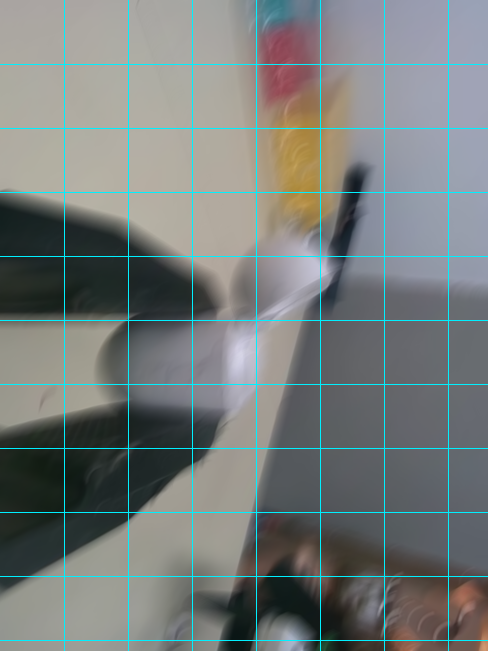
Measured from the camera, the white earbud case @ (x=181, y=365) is 7.5cm away.
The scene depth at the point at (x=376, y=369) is 84.9cm.
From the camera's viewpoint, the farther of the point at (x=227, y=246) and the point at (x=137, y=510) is the point at (x=227, y=246).
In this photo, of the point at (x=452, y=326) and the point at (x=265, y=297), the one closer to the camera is the point at (x=265, y=297).
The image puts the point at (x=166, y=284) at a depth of 7.1cm.
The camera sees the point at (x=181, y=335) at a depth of 7.7cm.
